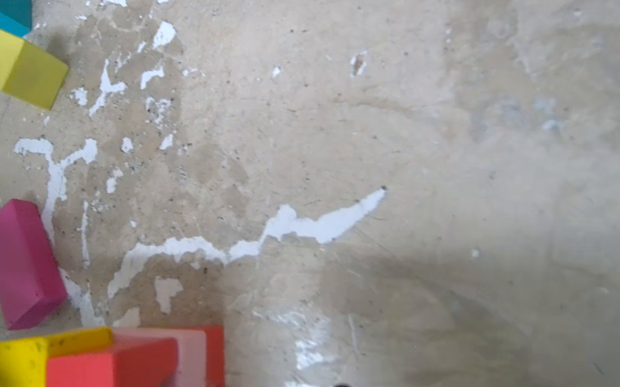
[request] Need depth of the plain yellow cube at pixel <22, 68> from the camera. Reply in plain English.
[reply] By my estimate, the plain yellow cube at pixel <22, 68> is 0.200 metres from the camera.
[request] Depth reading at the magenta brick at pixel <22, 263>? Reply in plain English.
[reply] The estimated depth of the magenta brick at pixel <22, 263> from the camera is 0.186 metres.
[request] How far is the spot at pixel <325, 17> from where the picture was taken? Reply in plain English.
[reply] The spot at pixel <325, 17> has a depth from the camera of 0.174 metres.
